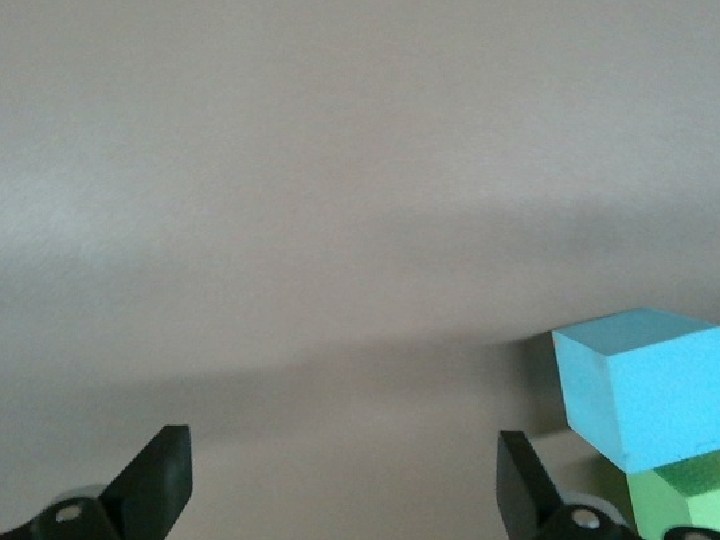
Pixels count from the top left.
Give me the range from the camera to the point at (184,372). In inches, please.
It's roughly 11.1 in from the lens.
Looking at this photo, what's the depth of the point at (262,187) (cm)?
Approximately 27.6 cm.
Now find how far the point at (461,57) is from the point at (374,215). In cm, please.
~9.8 cm
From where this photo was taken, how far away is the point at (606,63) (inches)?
Roughly 11.1 in from the viewpoint.
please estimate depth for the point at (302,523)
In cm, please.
29.2 cm or so.
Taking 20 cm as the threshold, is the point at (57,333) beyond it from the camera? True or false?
True
